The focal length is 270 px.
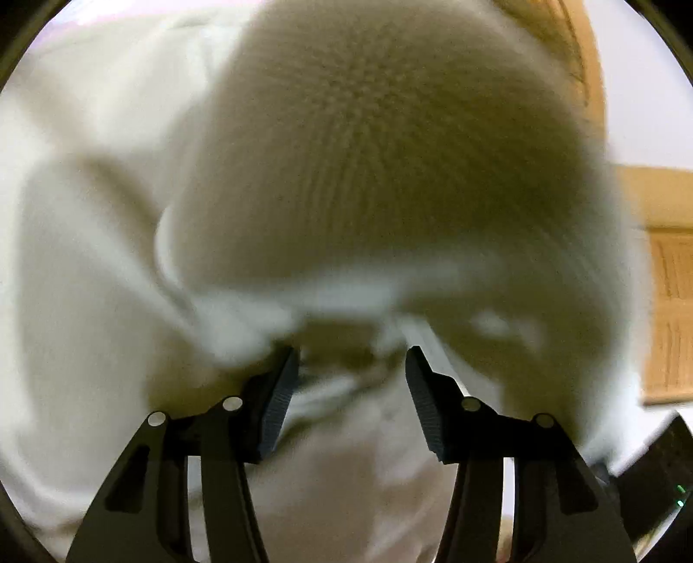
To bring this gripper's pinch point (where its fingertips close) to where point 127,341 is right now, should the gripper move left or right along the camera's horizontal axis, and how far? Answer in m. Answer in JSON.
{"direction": "left", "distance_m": 0.084}

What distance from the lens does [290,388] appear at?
3.93 inches

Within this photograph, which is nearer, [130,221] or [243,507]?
[243,507]

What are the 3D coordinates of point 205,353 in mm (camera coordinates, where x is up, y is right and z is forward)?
(-26, -60, 99)

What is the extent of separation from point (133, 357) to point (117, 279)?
30 mm

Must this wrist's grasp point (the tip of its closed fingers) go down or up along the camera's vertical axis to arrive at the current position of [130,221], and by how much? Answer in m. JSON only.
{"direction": "up", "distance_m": 0.061}

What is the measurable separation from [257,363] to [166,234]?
0.066 metres

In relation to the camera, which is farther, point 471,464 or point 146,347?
point 146,347

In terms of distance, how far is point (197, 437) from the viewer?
0.212ft

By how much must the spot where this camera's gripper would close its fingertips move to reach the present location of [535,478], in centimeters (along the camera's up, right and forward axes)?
(-1.7, 5.2, -8.4)

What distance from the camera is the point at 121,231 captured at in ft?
0.243

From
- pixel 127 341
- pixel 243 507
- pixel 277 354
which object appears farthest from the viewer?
pixel 277 354

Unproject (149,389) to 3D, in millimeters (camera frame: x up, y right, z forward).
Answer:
(-40, -79, 80)

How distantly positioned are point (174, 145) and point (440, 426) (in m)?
0.147

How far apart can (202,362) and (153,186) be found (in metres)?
0.076

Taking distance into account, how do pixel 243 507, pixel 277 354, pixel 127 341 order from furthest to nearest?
pixel 277 354, pixel 127 341, pixel 243 507

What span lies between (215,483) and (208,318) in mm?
69

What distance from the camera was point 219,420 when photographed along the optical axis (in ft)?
0.224

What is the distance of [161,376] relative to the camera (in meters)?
0.085

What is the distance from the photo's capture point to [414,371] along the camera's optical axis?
0.104m

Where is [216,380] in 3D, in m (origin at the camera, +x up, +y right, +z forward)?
(-0.038, -0.056, 0.101)

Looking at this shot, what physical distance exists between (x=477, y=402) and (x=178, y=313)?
0.116 metres

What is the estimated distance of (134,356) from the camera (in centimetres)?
7.8

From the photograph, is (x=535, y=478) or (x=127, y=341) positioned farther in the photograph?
(x=127, y=341)

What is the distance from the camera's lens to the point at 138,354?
0.079 m

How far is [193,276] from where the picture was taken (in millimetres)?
96

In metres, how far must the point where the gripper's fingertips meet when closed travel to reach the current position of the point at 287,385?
0.041
